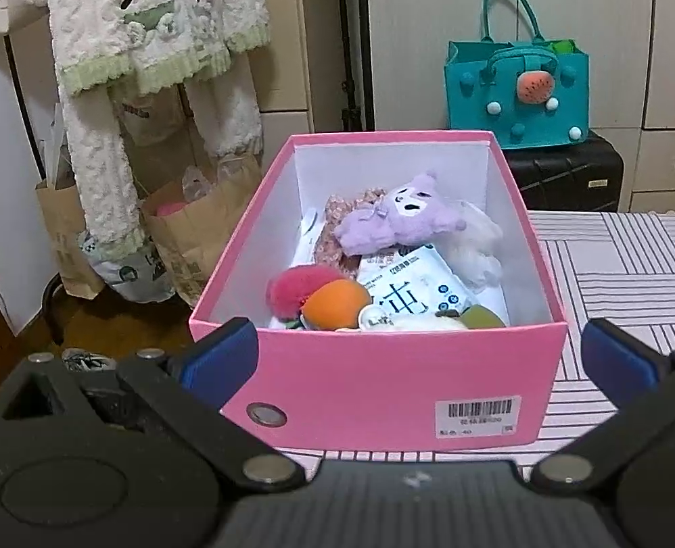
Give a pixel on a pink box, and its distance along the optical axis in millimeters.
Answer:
(383, 383), 274 millimeters

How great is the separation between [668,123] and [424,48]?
68.1 cm

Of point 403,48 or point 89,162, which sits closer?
point 89,162

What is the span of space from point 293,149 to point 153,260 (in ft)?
2.829

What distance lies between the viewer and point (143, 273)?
4.081 ft

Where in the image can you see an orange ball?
[332,303]

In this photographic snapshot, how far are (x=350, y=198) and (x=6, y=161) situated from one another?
3.912ft

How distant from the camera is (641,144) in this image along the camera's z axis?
43.84 inches

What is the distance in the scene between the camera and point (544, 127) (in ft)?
3.083

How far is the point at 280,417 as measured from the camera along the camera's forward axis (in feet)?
0.993

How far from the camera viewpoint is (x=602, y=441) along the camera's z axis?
0.067 meters

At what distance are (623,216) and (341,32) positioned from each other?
1057 mm

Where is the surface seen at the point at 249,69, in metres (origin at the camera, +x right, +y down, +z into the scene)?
(-0.239, -0.514, 1.213)

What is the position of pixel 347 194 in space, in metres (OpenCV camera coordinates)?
(0.010, -0.083, 0.520)

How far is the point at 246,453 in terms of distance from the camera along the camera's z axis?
0.239 ft

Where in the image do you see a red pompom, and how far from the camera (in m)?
[291,286], 0.411 m

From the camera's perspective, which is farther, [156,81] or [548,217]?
[156,81]

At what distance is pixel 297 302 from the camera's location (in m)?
0.404

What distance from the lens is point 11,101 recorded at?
1158 mm

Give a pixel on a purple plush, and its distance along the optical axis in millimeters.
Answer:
[403,221], 430 millimeters

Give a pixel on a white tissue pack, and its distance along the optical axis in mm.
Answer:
[410,292], 395 mm

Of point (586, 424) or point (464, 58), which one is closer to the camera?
point (586, 424)
